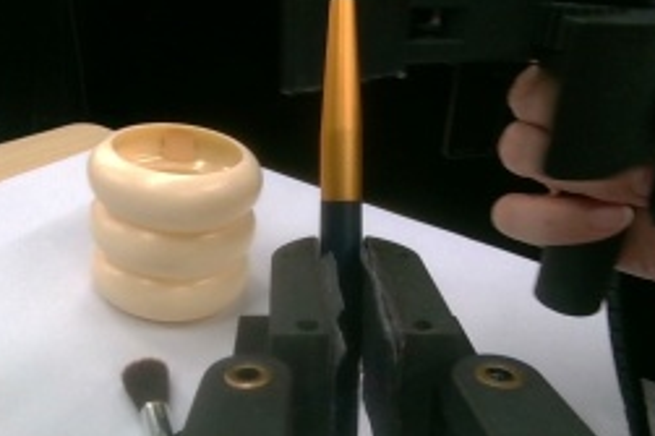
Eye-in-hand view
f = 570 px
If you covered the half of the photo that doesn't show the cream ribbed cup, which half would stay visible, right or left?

Left.

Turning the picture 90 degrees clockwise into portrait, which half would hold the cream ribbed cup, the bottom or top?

Top.

